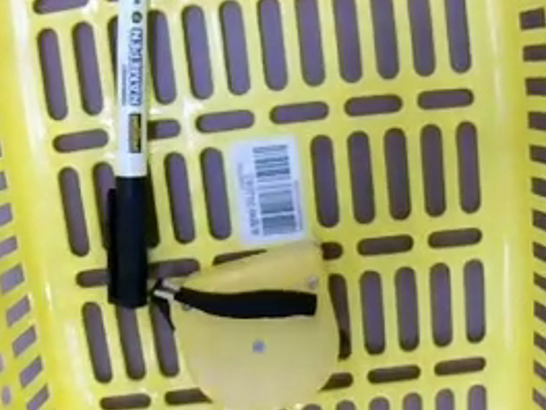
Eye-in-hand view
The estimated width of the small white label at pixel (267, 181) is 1.0 inches.
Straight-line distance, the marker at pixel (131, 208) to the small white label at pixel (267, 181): 2.0 inches.
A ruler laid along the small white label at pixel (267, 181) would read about 1.5 inches.
